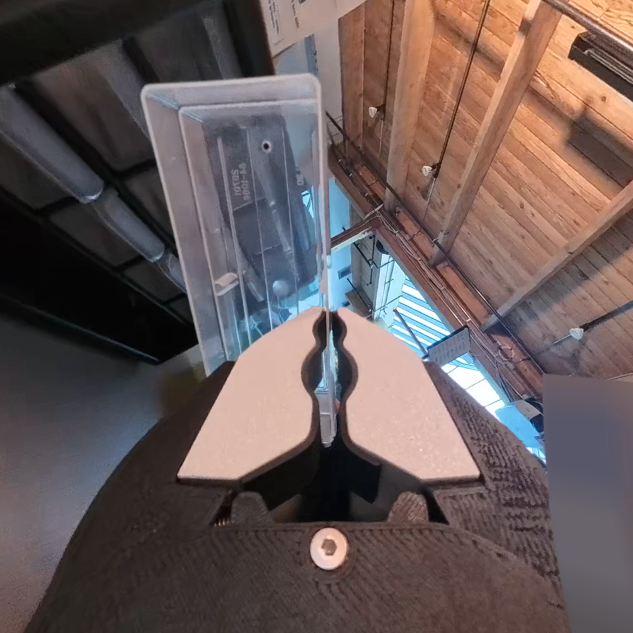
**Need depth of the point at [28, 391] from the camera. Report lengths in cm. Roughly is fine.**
20 cm.

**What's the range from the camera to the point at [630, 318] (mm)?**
2556 mm.

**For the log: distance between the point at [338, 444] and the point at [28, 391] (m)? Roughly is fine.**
0.19 m.

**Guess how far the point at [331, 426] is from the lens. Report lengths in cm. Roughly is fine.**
16 cm.

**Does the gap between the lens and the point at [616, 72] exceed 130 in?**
Nope.

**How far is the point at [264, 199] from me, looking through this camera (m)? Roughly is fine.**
0.13 m.

